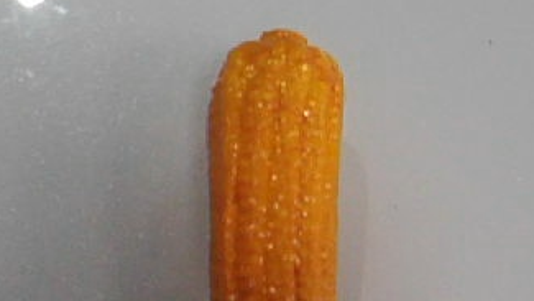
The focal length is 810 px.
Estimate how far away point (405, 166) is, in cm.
29.9
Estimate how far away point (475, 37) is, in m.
0.315
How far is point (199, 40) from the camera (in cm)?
31.1
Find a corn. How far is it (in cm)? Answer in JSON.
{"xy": [275, 122], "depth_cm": 25.6}
